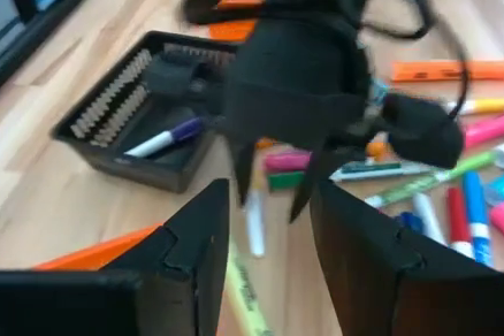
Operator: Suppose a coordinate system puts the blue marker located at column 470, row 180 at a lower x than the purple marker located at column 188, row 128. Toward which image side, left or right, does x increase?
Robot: Left
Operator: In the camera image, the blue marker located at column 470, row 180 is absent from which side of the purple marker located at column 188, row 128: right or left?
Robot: Left
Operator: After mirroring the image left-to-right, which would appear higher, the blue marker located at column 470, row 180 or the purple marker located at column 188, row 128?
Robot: The purple marker
